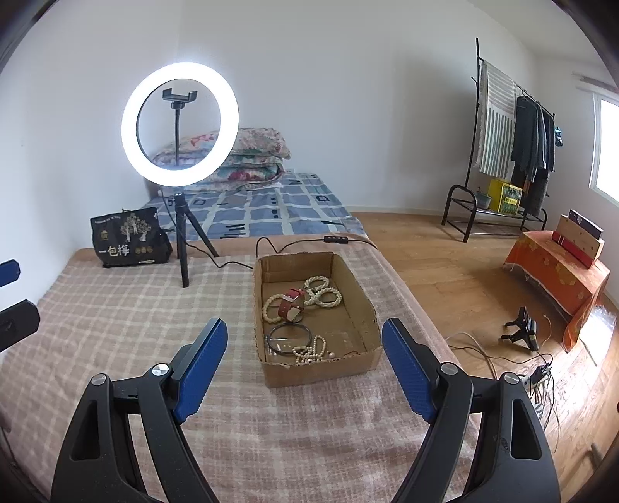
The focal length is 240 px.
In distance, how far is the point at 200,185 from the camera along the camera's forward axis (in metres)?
1.122

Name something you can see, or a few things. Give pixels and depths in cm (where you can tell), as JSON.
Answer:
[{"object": "checked blanket", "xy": [116, 310], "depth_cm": 37.8}, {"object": "bead string", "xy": [310, 352]}, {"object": "open cardboard box", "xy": [321, 372], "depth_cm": 27.9}, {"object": "red-brown watch strap", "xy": [292, 306], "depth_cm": 38.1}]

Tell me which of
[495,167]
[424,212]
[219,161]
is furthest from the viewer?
[424,212]

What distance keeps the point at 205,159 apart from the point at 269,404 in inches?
17.03

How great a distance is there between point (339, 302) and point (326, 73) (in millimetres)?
1604

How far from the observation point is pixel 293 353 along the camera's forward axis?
33.6 centimetres

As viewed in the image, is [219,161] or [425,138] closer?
[219,161]

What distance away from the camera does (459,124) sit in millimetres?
1512

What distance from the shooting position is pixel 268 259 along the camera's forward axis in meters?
0.477

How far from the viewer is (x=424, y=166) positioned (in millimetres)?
1708

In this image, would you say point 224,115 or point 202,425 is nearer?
point 202,425

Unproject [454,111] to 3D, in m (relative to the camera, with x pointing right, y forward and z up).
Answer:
(1.281, 1.453, 1.244)

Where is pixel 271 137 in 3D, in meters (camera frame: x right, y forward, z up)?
(-0.160, 1.056, 0.585)

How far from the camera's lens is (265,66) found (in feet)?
4.000

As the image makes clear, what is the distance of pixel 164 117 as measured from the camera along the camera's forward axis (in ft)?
3.659

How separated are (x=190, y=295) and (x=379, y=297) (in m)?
0.383

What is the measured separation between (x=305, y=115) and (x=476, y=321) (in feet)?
5.232

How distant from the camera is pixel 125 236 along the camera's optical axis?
491mm
